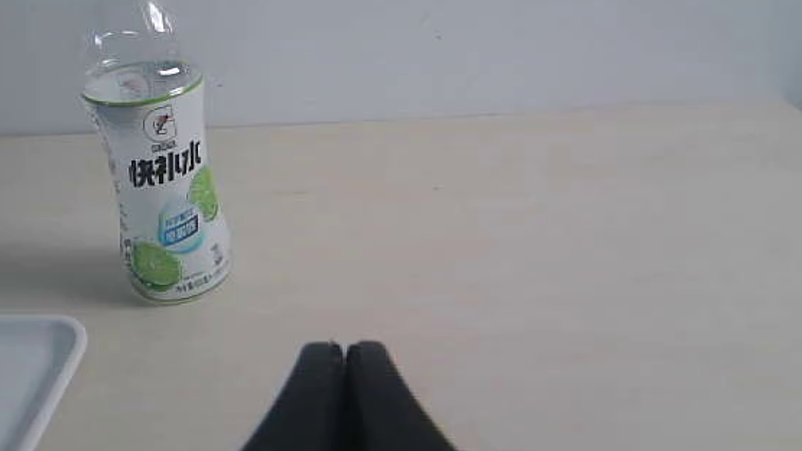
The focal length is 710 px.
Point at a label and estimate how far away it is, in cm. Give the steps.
Location: (174, 226)
Edge pixels: (118, 202), (215, 185)
Apparent size = √((215 - 118)² + (202 - 185)²) = 98 px
Actual size ≈ 5.9 cm
Depth = focal length × actual size / apparent size = 710 × 5.9 / 98 = 42.7 cm
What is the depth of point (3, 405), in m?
0.382
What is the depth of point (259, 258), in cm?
49.5
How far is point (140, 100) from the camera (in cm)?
39.5
